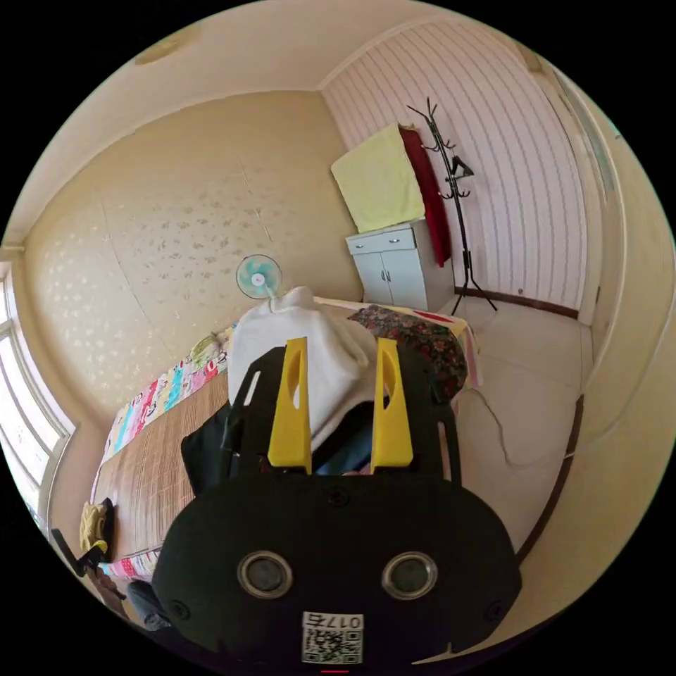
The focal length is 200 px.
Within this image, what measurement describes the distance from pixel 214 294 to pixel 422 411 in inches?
83.61

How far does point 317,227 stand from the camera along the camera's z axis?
6.612 ft

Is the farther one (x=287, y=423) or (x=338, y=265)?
(x=338, y=265)

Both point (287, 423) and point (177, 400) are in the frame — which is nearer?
point (287, 423)

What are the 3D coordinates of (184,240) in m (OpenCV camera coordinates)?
(-1.476, -1.003, 1.409)

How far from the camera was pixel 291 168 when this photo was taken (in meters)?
1.653

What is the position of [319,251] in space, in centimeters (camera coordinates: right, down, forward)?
(-19.5, -106.3, 210.5)

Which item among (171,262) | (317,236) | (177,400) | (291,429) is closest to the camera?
(291,429)

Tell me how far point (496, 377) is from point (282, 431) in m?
1.456

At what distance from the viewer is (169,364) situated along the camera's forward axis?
1612 mm

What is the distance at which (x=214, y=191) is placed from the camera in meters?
1.393

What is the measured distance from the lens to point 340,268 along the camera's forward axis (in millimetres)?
2284

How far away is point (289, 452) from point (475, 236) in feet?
7.141

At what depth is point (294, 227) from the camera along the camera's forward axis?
1.900 metres

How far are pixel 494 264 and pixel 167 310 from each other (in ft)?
10.470

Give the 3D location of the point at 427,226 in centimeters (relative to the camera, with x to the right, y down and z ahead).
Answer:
(80.1, -103.0, 144.3)

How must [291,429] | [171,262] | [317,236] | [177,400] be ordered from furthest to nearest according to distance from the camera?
[317,236] → [171,262] → [177,400] → [291,429]

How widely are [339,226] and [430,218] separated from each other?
3.709 feet

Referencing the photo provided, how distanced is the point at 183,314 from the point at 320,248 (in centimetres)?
164.0

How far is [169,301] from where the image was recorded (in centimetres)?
149.4

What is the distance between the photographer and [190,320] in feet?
5.396

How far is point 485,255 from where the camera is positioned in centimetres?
145.7
